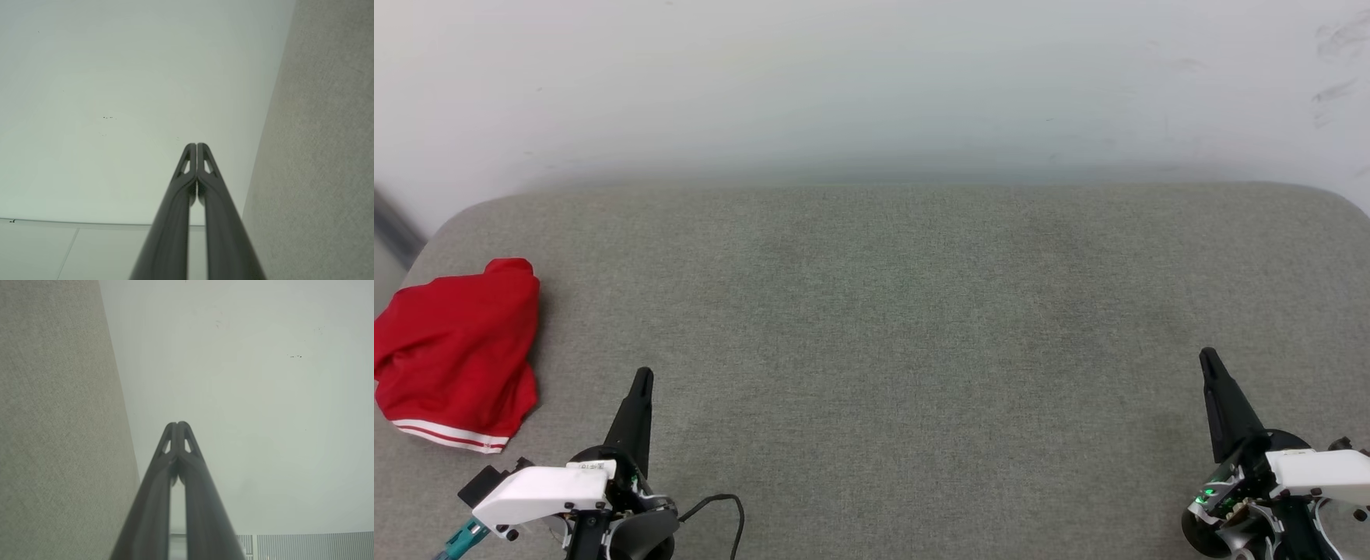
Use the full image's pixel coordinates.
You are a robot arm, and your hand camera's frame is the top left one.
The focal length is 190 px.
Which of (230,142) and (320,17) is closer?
(320,17)

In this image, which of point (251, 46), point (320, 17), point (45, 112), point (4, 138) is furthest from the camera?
point (4, 138)

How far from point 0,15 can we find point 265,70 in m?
0.786

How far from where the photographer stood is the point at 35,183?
0.976 meters

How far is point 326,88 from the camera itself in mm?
200

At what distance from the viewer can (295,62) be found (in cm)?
26.8

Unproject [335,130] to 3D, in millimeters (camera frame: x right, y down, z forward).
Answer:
(152, -10, 185)

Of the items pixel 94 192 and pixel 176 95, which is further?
pixel 94 192

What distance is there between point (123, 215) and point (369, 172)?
1.157 m

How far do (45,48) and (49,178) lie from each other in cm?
64.1

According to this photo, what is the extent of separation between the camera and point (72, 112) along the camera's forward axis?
2.310ft

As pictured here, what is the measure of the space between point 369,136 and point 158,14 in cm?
52.7

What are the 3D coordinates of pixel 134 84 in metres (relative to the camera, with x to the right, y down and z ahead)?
(-0.169, -0.179, 0.619)

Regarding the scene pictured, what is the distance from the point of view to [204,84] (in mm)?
595

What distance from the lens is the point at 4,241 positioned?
3.009 feet

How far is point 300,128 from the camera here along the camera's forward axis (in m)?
0.251

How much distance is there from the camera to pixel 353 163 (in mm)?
163
